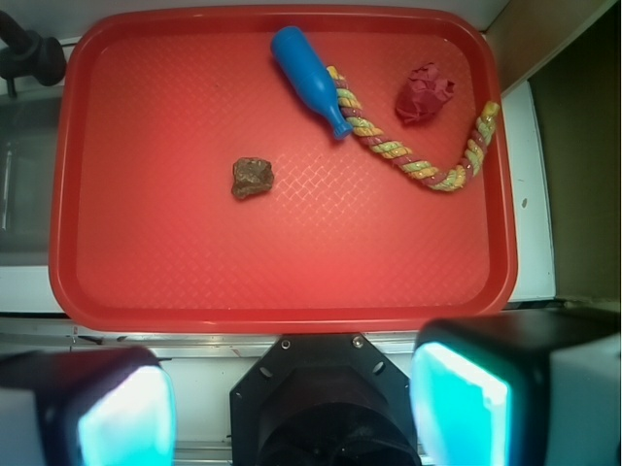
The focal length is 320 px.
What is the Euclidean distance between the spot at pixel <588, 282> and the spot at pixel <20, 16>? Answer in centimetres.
~58.9 centimetres.

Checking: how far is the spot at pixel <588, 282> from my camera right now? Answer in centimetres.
~25.5 centimetres.

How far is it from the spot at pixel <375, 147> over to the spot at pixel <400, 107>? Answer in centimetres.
~4.5 centimetres.

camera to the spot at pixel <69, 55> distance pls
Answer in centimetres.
~30.0 centimetres.

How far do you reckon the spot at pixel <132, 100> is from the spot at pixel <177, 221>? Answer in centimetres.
~12.5 centimetres.

